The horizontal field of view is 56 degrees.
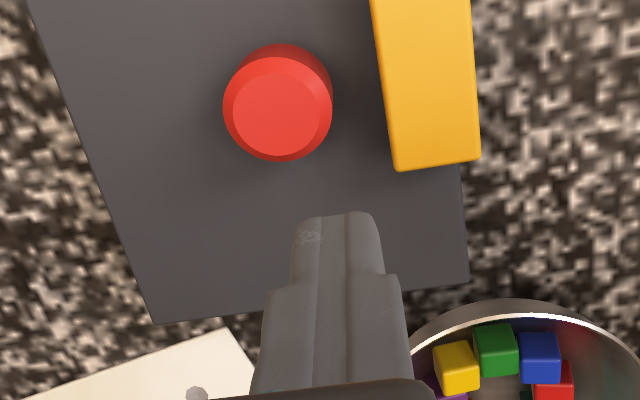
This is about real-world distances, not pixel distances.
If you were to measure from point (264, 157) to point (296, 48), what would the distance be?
38 millimetres

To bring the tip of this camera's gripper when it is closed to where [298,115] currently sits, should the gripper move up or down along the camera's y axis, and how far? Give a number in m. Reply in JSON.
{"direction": "up", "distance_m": 0.043}

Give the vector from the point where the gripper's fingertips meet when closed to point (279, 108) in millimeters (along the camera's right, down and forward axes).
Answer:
(-19, -45, 36)

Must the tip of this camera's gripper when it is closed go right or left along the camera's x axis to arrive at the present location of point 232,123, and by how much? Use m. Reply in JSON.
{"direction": "left", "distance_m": 0.034}

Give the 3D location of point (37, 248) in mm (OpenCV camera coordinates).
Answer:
(-134, 23, 286)

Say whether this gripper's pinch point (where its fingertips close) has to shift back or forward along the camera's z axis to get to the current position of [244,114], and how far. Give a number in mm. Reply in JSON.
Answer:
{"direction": "forward", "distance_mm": 37}

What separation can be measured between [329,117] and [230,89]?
3.3 centimetres

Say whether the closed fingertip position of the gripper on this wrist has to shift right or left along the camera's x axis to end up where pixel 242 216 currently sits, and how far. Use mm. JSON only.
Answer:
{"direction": "left", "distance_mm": 37}

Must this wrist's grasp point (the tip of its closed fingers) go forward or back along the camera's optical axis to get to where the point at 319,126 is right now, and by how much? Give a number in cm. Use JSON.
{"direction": "forward", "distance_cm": 3.9}

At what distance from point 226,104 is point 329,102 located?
3.3 centimetres

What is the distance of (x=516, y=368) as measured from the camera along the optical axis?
0.278m

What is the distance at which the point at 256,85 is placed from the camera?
190mm

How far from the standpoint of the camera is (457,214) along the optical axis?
237mm

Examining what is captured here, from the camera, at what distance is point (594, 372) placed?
0.294 metres

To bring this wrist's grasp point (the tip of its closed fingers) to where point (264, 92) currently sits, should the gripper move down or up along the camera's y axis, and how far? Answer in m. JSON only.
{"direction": "up", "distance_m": 0.050}

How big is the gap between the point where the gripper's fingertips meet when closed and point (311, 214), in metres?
0.082

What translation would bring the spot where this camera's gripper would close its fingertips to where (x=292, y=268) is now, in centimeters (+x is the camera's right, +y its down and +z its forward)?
(-1.2, 0.0, -2.4)

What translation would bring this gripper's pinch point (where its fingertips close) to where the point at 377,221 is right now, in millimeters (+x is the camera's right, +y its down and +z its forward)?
(17, -7, 82)

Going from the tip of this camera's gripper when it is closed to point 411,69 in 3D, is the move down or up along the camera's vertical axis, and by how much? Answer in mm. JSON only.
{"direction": "up", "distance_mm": 57}

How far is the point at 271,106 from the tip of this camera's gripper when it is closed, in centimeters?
6.2
